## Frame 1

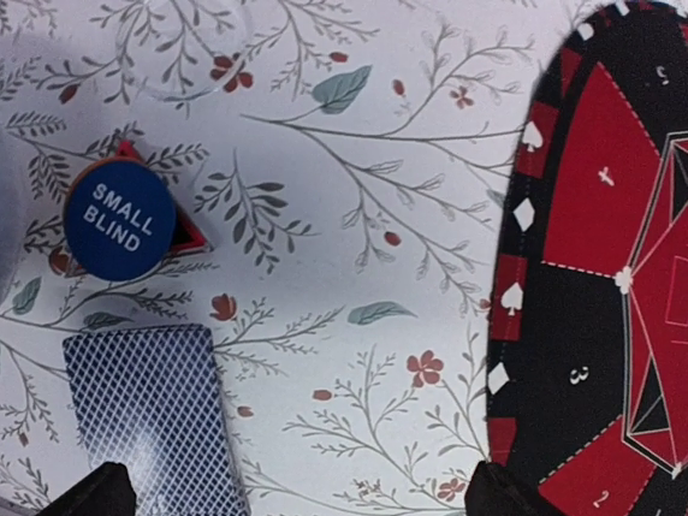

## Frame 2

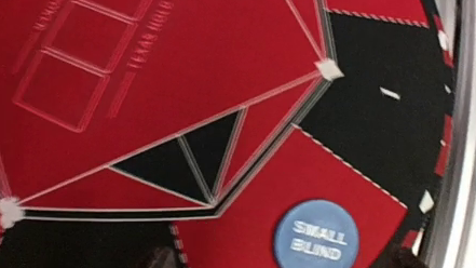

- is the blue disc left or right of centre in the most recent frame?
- Right.
